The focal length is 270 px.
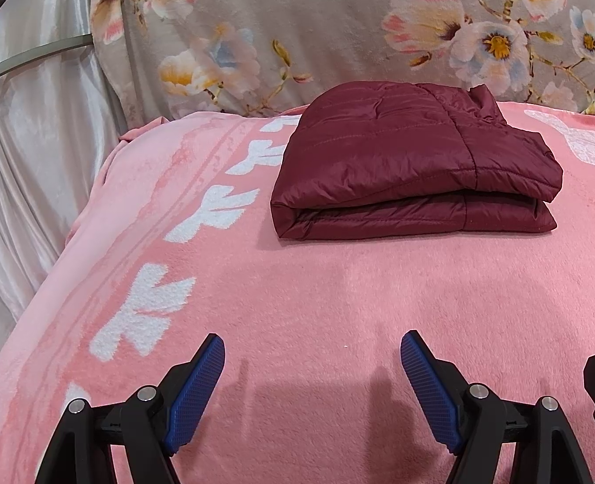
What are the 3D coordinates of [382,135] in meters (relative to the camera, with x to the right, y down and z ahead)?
(0.068, -0.088, 0.204)

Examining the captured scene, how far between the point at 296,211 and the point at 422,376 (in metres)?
0.149

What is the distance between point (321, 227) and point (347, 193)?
1.34 inches

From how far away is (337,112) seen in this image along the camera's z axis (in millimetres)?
282

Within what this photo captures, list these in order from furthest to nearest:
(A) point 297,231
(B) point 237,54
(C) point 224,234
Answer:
(B) point 237,54, (C) point 224,234, (A) point 297,231

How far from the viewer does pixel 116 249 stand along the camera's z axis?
0.310 meters

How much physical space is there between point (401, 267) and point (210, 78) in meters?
0.632

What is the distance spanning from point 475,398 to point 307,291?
0.423ft

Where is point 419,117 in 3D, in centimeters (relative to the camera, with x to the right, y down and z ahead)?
(11.2, -11.9, 21.8)

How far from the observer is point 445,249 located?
175mm

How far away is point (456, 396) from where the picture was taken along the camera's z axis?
0.200 ft

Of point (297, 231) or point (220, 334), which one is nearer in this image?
point (220, 334)

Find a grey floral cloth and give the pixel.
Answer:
[357,36]

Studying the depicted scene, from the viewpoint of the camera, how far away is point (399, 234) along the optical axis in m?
0.196

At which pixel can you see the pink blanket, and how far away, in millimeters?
(357, 305), 158 millimeters

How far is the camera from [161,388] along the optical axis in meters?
0.072

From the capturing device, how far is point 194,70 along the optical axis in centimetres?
53.3

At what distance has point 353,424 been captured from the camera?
10.4 centimetres

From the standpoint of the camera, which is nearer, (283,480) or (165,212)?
(283,480)

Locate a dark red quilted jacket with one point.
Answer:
(414,164)
